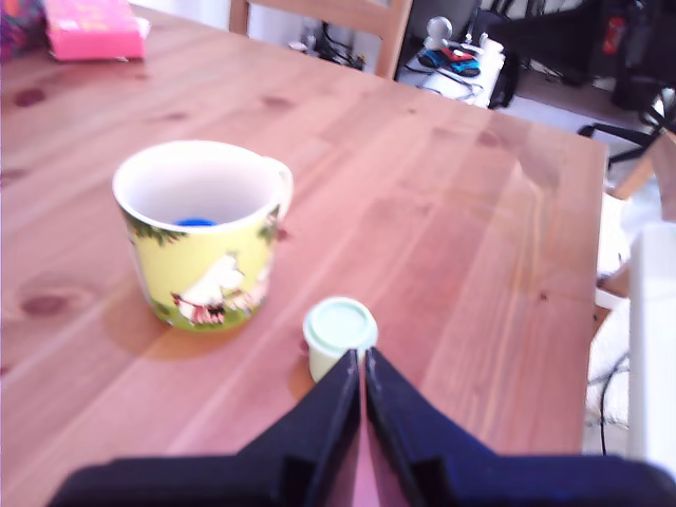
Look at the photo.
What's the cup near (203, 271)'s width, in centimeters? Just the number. 7.5
